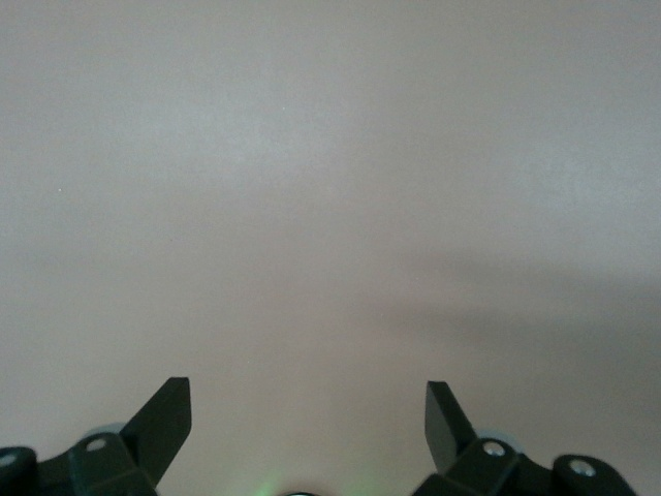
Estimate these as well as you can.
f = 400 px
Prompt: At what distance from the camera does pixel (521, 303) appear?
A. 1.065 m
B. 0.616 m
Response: B

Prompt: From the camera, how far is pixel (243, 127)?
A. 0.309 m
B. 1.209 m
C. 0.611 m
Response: C

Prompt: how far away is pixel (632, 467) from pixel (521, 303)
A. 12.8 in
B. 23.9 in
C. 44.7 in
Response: A

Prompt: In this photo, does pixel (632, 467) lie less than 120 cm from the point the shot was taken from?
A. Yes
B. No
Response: A

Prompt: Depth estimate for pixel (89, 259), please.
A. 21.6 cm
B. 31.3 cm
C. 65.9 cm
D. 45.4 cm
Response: C

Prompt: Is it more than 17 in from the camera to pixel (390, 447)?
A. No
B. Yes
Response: B

